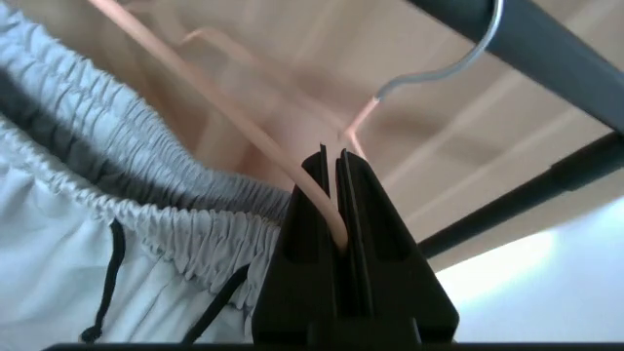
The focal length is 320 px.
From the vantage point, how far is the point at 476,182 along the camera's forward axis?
725 millimetres

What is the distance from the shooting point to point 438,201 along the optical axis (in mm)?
836

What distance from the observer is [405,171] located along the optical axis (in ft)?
2.32

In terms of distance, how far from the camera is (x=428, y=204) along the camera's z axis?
849 mm
